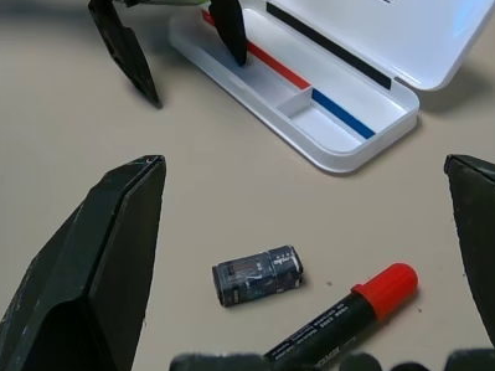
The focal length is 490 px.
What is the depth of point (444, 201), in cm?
28.4
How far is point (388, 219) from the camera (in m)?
0.275
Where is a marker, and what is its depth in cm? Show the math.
Location: (371, 300)
Edge pixels: (333, 307), (356, 337)
Size in the image = sqrt((356 - 333)^2 + (337 - 307)^2) = 38 px
Physical size ≈ 1.7 cm
Depth = focal length * physical size / size in the image = 490 * 1.7 / 38 = 21.9 cm
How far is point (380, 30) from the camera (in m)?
0.356
